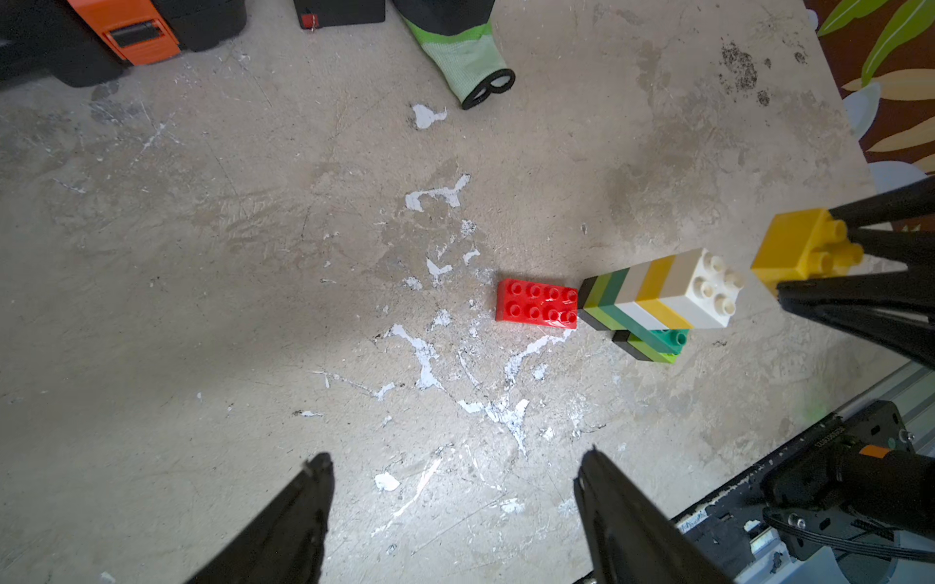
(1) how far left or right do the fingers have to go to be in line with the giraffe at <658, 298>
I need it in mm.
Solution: Right 117 millimetres
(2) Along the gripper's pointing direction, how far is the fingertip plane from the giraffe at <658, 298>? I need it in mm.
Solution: Roughly 111 millimetres
